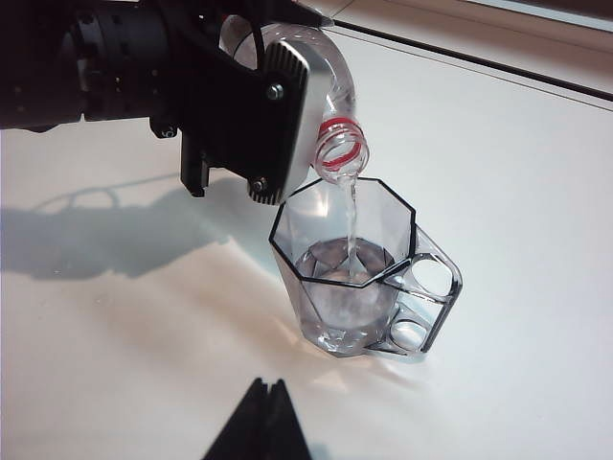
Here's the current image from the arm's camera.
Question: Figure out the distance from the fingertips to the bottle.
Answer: 14.9 centimetres

